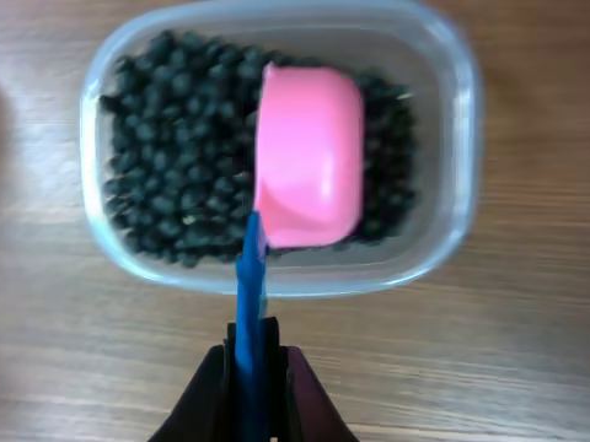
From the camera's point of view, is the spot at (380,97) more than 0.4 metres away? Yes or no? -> no
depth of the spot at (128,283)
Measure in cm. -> 24.2
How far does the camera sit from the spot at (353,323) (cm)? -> 24.0
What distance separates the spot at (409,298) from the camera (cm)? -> 23.7
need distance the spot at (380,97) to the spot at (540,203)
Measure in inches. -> 4.4
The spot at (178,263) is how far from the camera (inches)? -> 6.6
